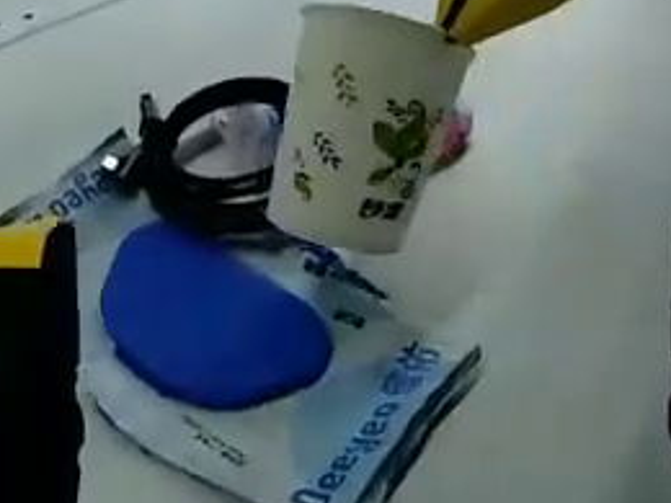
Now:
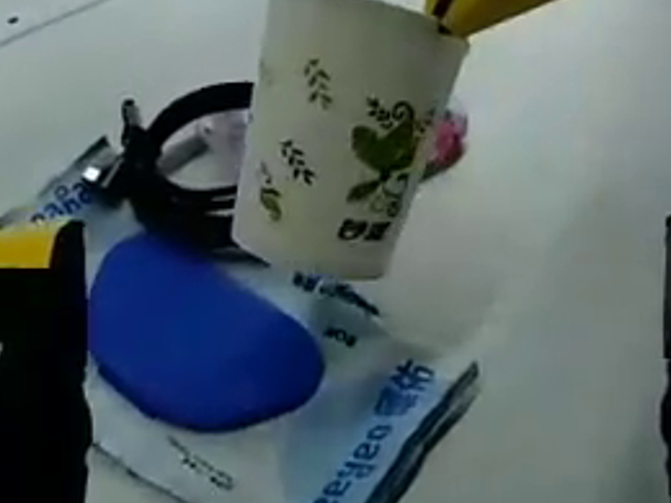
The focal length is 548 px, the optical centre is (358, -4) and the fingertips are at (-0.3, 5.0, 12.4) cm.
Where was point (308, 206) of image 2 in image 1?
[335, 188]
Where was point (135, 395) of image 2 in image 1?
[151, 377]
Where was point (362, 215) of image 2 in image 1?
[380, 195]
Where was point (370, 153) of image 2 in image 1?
[388, 144]
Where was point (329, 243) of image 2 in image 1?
[351, 221]
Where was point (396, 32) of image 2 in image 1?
[410, 42]
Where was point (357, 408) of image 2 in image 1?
[365, 387]
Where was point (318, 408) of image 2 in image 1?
[327, 387]
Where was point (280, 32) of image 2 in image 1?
[312, 42]
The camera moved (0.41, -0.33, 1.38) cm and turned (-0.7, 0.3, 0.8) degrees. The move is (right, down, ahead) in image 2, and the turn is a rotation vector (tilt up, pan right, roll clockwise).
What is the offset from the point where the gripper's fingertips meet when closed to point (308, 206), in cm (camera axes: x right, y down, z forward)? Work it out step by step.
In image 1: (335, 188)
Lens distortion: too large to triangulate
Depth by eye ≈ 14.7 cm
Right of the camera ≈ -1.4 cm
Down from the camera ≈ 6.0 cm
From the fingertips = (right, down, depth) − fingertips = (-1.4, 6.0, 14.7) − (-0.3, 5.0, 12.4) = (-1.1, 1.0, 2.3) cm
If I closed now, would that point be between the fingertips? no
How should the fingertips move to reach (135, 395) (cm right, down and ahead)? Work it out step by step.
In image 1: (151, 377)
Lens distortion: too large to triangulate
Depth by eye ≈ 15.5 cm
Right of the camera ≈ -8.5 cm
Down from the camera ≈ 15.3 cm
From the fingertips = (right, down, depth) − fingertips = (-8.5, 15.3, 15.5) − (-0.3, 5.0, 12.4) = (-8.2, 10.3, 3.1) cm
If I closed now, would that point be between the fingertips? no
